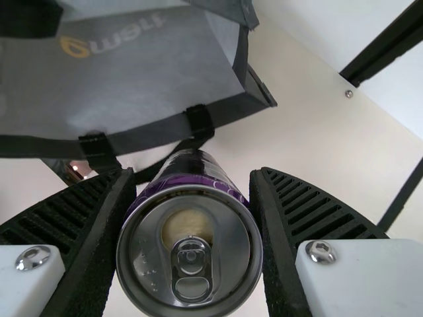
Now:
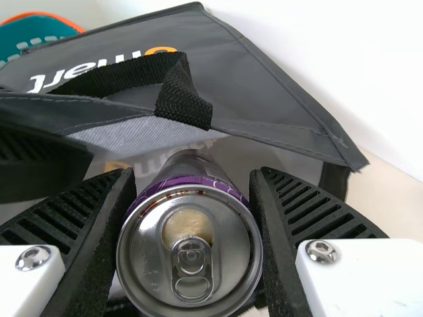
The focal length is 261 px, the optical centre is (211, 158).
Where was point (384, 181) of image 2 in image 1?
[306, 67]
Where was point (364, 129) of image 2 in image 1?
[296, 19]
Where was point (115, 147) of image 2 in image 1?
[78, 6]
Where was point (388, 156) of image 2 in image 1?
[313, 46]
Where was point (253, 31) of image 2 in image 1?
out of view
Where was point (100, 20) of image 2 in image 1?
out of view
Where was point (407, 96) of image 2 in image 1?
out of view
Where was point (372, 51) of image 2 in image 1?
out of view
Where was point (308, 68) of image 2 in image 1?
out of view
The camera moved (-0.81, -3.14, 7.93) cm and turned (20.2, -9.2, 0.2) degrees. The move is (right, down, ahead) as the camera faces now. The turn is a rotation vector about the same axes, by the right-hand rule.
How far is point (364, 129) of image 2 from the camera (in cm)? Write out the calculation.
In image 1: (296, 19)
Lens distortion: small
Without the rotation = (296, 19) rotated by (-20.2, 9.2, -0.2) degrees = (332, 117)
Disparity in x = 332 − 364 = -32 px
Pixels from centre = 332 − 211 = 121 px
Depth = (focal length × move right − pixels from centre × move ahead) / disparity = (261 × (-0.81) − 121 × 7.93) / (-32) = (-211.41 − 959.53) / (-32) = -1170.94 / (-32) = 36.6 cm
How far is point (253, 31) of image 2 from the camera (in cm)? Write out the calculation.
In image 1: out of view, so can't triangulate
Estimated depth ≈ 39.4 cm
